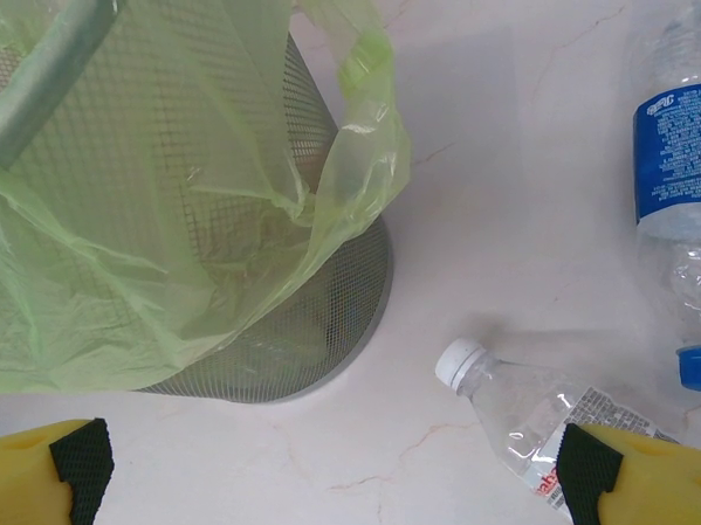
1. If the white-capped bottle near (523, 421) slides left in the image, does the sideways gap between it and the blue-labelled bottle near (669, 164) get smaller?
no
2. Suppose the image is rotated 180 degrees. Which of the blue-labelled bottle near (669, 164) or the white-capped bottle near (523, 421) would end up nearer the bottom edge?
the blue-labelled bottle
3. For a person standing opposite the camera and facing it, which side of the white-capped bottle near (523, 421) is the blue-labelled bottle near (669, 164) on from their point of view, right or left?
left
